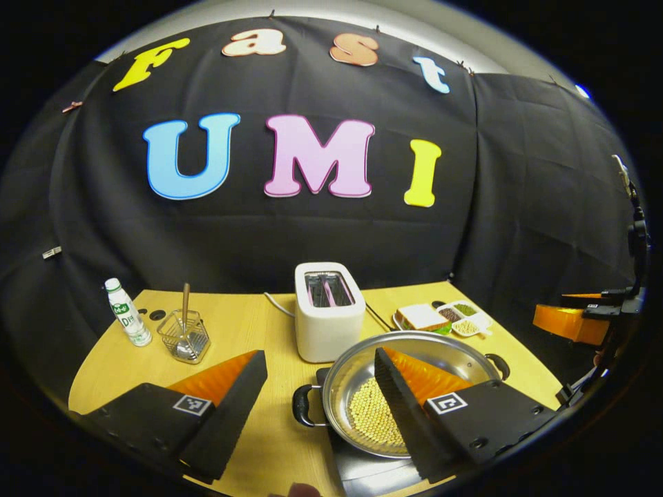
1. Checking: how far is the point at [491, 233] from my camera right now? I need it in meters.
0.855
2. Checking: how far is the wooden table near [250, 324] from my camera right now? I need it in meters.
0.515
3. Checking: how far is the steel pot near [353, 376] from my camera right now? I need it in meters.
0.289
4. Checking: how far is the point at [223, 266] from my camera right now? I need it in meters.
0.701
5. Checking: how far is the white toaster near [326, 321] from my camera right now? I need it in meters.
0.353
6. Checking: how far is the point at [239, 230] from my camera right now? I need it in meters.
0.676
